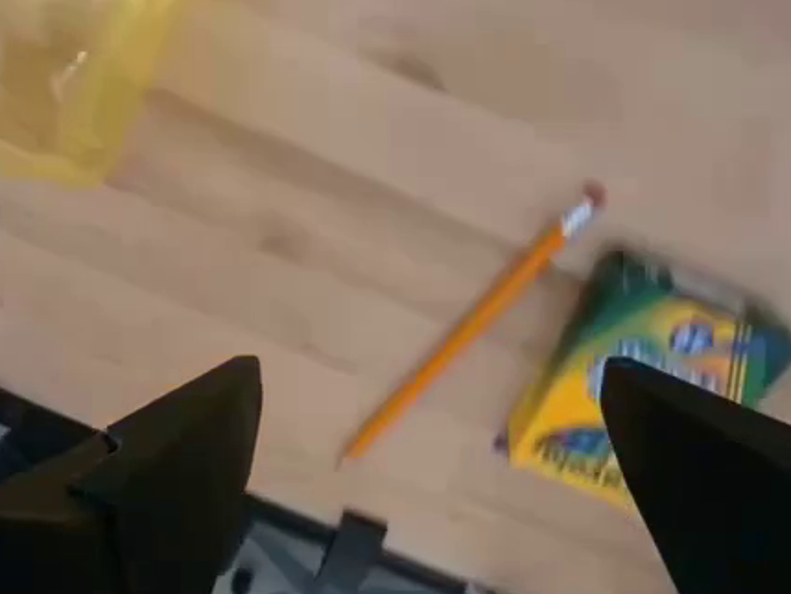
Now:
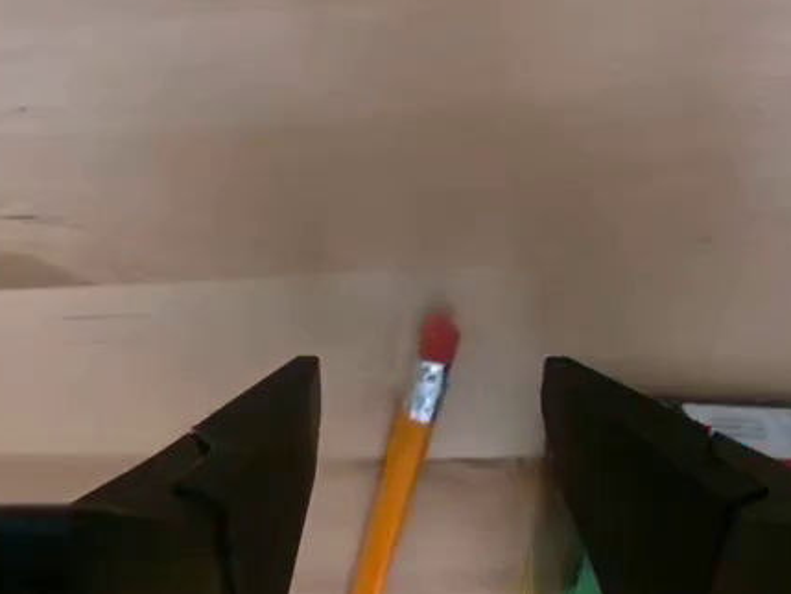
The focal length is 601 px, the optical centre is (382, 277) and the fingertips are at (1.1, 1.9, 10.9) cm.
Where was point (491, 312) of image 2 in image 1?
[620, 194]
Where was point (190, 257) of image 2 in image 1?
[494, 97]
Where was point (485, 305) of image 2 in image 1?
[617, 189]
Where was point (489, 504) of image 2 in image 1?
[553, 299]
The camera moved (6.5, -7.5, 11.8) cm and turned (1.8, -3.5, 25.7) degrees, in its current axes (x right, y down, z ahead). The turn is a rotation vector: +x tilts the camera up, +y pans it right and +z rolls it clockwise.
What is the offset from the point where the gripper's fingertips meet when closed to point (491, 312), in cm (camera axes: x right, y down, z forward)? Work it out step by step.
In image 1: (620, 194)
Lens distortion: small
With the camera's turn undone = (620, 194) rotated by (-1.8, 3.5, -25.7) degrees = (604, 106)
Disparity in y = 106 − 312 = -206 px
Pixels from centre = 106 − 277 = -171 px
Depth = (focal length × move down − pixels from centre × move ahead) / disparity = (601 × (-7.5) − (-171) × 11.8) / (-206) = (-4507.5 − (-2017.8)) / (-206) = -2489.7 / (-206) = 12.1 cm
Right of the camera = (x − centre x) × depth / focal length = (491 − 382) × 12.1 / 601 = 2.2 cm
Down from the camera = (y − centre y) × depth / focal length = (312 − 277) × 12.1 / 601 = 0.7 cm
From the fingertips = (right, down, depth) − fingertips = (2.2, 0.7, 12.1) − (1.1, 1.9, 10.9) = (1.1, -1.2, 1.2) cm
Between the fingers? no
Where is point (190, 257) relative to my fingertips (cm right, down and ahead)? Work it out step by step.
In image 1: (494, 97)
Lens distortion: small
With the camera's turn undone = (494, 97) rotated by (-1.8, 3.5, -25.7) degrees = (444, 77)
Disparity in x = 444 − 190 = 254 px
Pixels from centre = 444 − 382 = 62 px
Depth = (focal length × move right − pixels from centre × move ahead) / disparity = (601 × 6.5 − 62 × 11.8) / 254 = (3906.5 − 731.6) / 254 = 3174.9 / 254 = 12.5 cm
Right of the camera = (x − centre x) × depth / focal length = (190 − 382) × 12.5 / 601 = -4.0 cm
Down from the camera = (y − centre y) × depth / focal length = (257 − 277) × 12.5 / 601 = -0.4 cm
From the fingertips = (right, down, depth) − fingertips = (-4.0, -0.4, 12.5) − (1.1, 1.9, 10.9) = (-5.1, -2.3, 1.6) cm
Between the fingers? no
